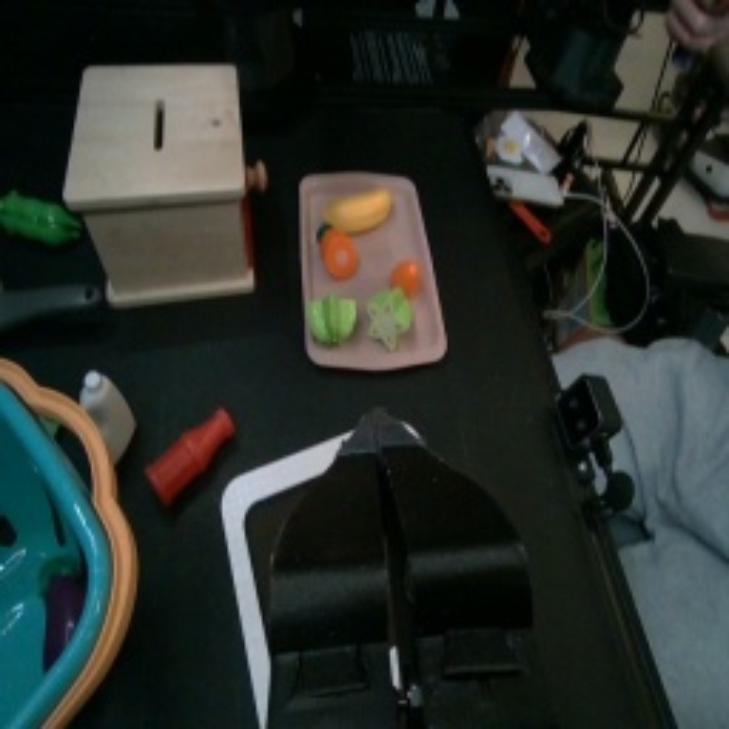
Prompt: Which is closer to where the photo was taken from, the spot at 360,72 or the spot at 81,596?
Response: the spot at 81,596

Prompt: What's the difference between how far the spot at 243,528 is and how far the spot at 103,619 is from the camera (centimeters)?
Response: 12.2 cm

Prompt: I want the one farther from the camera, the spot at 505,616 or the spot at 713,289.
Response: the spot at 713,289

Prompt: Next, the distance between the spot at 243,528 and the spot at 505,616. Measure in centimeters.
Response: 30.5 cm

